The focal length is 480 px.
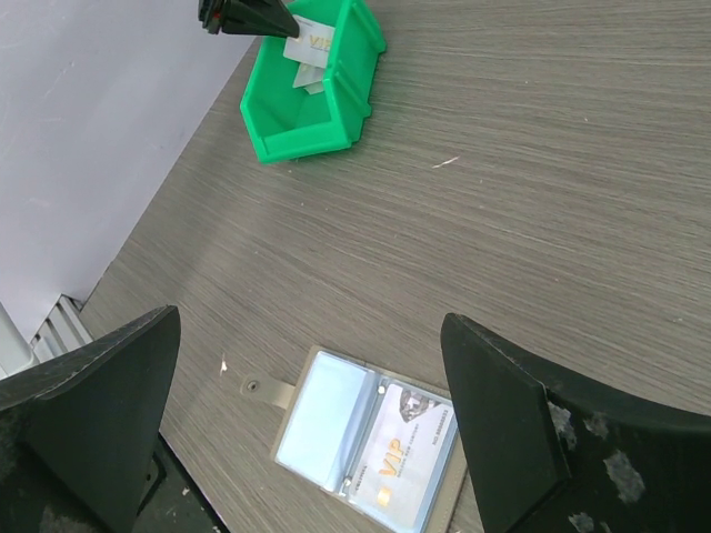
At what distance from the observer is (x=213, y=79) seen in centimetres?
74.8

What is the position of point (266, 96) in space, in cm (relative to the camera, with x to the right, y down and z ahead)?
(-10.1, -19.1, 53.1)

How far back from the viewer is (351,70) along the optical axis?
0.482 meters

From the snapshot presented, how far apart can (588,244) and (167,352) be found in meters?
0.304

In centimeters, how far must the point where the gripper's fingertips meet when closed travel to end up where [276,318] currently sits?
32.8

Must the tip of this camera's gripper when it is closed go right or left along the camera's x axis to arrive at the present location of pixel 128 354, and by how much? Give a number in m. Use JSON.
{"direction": "left", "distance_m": 0.038}

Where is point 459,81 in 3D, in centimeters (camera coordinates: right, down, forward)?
(9.8, -17.7, 46.9)

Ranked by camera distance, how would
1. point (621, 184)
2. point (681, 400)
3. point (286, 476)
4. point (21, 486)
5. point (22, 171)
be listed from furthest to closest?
point (22, 171) > point (286, 476) > point (621, 184) > point (681, 400) > point (21, 486)

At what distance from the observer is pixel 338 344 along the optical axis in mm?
420

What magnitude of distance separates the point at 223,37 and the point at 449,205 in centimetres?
53.1

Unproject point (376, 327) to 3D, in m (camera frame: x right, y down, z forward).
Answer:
(0.016, 0.051, 0.407)

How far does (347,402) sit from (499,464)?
0.280 meters

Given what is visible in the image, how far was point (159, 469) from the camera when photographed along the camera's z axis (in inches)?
18.32

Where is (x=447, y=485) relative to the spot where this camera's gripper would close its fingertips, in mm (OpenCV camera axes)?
(76, 128, 174)

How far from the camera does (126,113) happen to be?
679mm

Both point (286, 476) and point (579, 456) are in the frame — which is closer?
point (579, 456)

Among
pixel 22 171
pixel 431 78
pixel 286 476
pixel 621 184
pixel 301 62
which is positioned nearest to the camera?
pixel 621 184

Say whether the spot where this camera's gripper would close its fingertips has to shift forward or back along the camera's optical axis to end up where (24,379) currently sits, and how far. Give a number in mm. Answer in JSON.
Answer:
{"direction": "back", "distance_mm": 63}

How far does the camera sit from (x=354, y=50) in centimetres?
48.9

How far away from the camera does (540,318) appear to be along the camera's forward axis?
0.343 m

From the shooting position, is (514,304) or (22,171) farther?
(22,171)

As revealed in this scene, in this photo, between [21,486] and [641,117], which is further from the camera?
[641,117]

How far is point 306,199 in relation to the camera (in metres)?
0.515

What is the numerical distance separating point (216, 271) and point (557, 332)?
0.366 m

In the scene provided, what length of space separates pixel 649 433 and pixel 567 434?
2.0 cm

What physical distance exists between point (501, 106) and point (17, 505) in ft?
1.451

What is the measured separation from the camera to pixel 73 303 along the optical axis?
0.722 metres
